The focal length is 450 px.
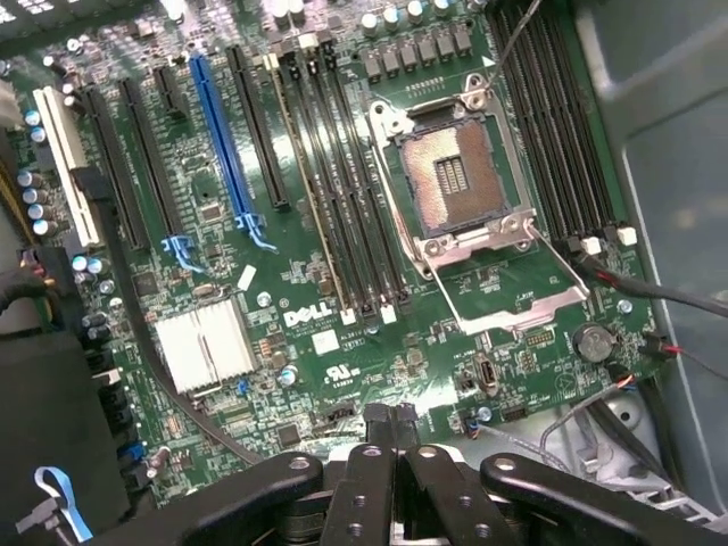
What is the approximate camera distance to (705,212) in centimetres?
20.4

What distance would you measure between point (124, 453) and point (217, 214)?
5.51 inches

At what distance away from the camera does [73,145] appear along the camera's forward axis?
238 millimetres

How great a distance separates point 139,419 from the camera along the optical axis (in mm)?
253

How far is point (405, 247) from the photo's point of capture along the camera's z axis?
25.1cm

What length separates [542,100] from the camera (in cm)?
24.8

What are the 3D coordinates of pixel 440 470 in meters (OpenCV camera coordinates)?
(0.017, 0.042, 0.098)

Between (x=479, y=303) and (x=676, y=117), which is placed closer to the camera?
(x=676, y=117)

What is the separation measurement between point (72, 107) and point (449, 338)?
0.794ft

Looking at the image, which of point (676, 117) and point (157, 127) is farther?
point (157, 127)

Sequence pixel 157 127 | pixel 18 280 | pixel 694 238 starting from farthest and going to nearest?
pixel 157 127, pixel 694 238, pixel 18 280

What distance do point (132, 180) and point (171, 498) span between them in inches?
7.20

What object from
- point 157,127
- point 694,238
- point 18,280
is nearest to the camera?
point 18,280

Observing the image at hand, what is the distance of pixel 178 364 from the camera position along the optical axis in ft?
0.79

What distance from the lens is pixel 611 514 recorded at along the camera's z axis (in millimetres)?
82

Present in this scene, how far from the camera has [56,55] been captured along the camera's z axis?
246 millimetres

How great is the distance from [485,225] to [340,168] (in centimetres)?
8.6

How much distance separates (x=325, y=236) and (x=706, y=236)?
0.19 metres

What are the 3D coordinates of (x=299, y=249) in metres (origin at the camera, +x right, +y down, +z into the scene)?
(-0.035, -0.016, 0.252)

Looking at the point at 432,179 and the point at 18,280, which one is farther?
the point at 432,179

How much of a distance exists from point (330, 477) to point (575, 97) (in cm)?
24.3

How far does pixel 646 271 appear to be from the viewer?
0.25m

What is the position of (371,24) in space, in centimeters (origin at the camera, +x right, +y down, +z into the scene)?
(0.5, -13.7, 24.0)
